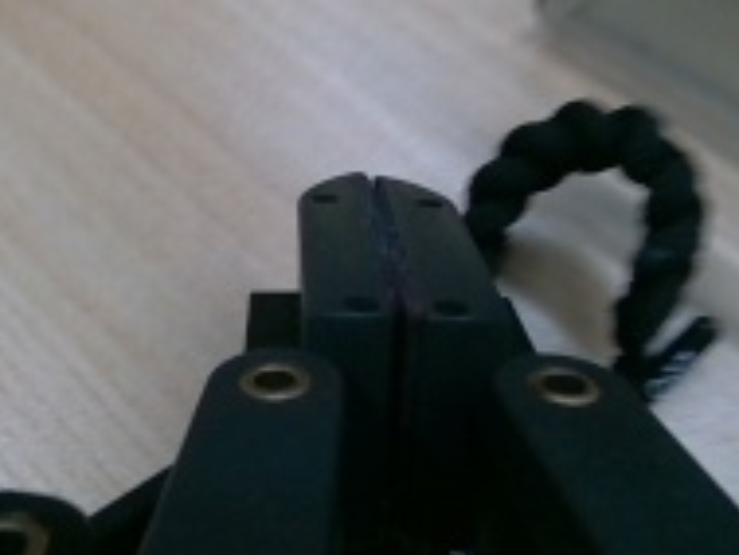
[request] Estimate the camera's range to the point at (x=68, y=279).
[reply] Approx. 0.125 m
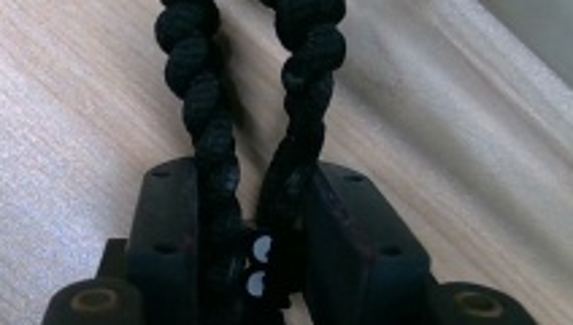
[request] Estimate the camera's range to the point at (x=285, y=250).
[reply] Approx. 0.095 m
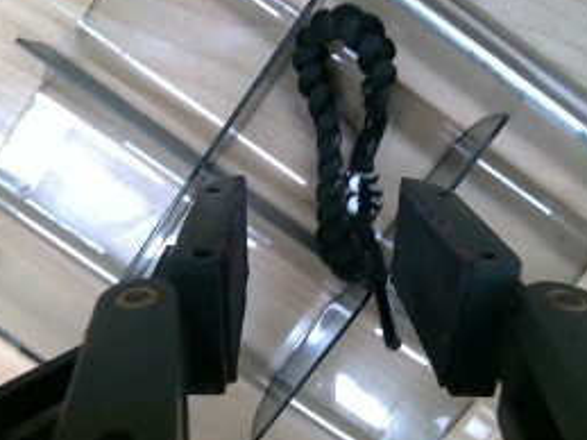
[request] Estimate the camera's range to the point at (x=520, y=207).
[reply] Approx. 0.159 m
